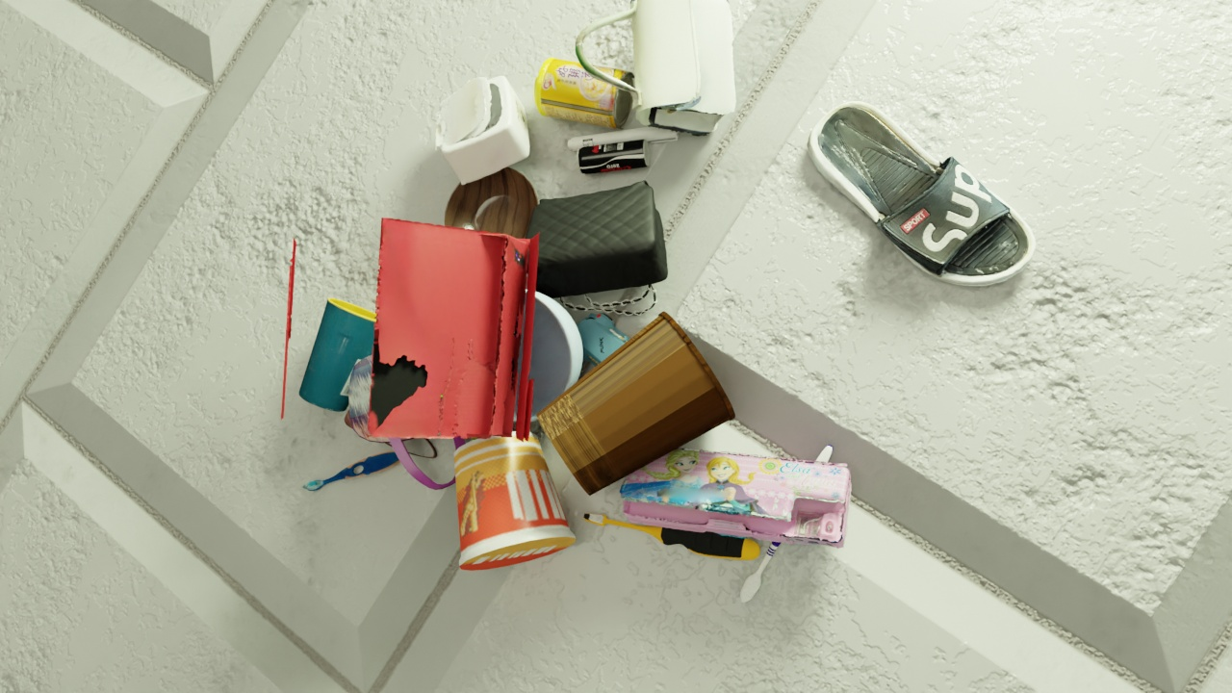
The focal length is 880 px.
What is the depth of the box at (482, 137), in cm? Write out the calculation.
Edge pixels: (436, 147), (523, 107)
True size ≈ 11.1 cm
Size in pixels = √((523 − 436)² + (147 − 107)²) = 96 px
Distance from the camera = focal length × true size ÷ size in pixels = 880 × 11.1 ÷ 96 = 101.8 cm
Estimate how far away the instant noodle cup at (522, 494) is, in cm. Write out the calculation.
Edge pixels: (513, 437), (513, 565)
True size ≈ 13.9 cm
Size in pixels = 565 − 437 = 128 px
Distance from the camera = focal length × true size ÷ size in pixels = 880 × 13.9 ÷ 128 = 95.6 cm
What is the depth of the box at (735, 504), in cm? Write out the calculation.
Edge pixels: (621, 485), (847, 506)
True size ≈ 23.1 cm
Size in pixels = √((847 − 621)² + (506 − 485)²) = 227 px
Distance from the camera = focal length × true size ÷ size in pixels = 880 × 23.1 ÷ 227 = 89.6 cm
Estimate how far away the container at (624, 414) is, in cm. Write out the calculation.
Edge pixels: (560, 457), (705, 361)
True size ≈ 17.8 cm
Size in pixels = √((705 − 560)² + (457 − 361)²) = 174 px
Distance from the camera = focal length × true size ÷ size in pixels = 880 × 17.8 ÷ 174 = 90.0 cm
